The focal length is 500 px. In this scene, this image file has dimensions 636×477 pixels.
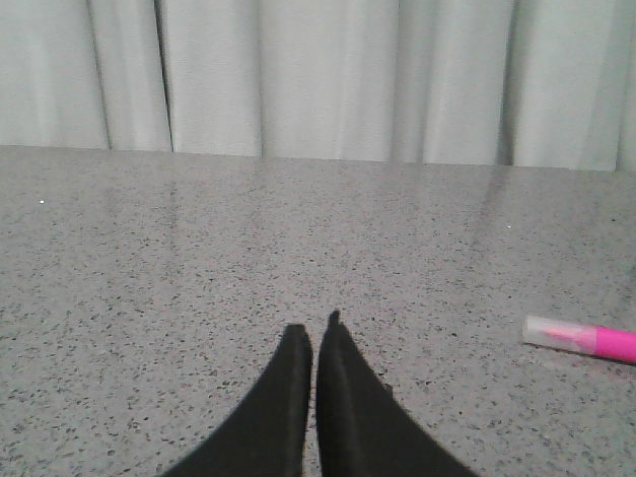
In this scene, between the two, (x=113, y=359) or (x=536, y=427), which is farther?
(x=113, y=359)

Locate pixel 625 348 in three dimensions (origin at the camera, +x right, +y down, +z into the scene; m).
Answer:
(0.161, 0.057, 0.267)

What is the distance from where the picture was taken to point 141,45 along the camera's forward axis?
53.0cm

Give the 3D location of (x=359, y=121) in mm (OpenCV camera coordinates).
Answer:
(49, -137, 581)

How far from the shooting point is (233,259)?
0.357 meters

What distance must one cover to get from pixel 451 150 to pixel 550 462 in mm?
454

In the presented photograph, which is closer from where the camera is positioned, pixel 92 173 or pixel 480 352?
pixel 480 352

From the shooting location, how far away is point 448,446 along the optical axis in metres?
0.214

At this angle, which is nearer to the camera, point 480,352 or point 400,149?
point 480,352

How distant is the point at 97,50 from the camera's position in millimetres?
542

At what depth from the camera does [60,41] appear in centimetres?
52.2

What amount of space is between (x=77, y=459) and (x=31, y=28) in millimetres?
482

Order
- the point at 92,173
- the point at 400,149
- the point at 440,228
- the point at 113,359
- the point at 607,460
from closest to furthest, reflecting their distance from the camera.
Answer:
1. the point at 607,460
2. the point at 113,359
3. the point at 440,228
4. the point at 92,173
5. the point at 400,149

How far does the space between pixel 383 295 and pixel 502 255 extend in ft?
0.397

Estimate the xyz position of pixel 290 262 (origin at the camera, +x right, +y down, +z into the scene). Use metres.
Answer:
(-0.019, 0.017, 0.356)

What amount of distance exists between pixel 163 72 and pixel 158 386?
0.416 metres

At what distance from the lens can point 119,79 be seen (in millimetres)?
551

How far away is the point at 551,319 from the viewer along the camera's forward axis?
0.281 meters

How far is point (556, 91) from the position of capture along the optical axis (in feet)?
1.917

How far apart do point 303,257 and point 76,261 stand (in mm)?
156

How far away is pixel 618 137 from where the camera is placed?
0.618 metres

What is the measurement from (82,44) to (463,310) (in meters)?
0.477

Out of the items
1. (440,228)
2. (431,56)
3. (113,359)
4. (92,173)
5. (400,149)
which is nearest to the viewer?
(113,359)
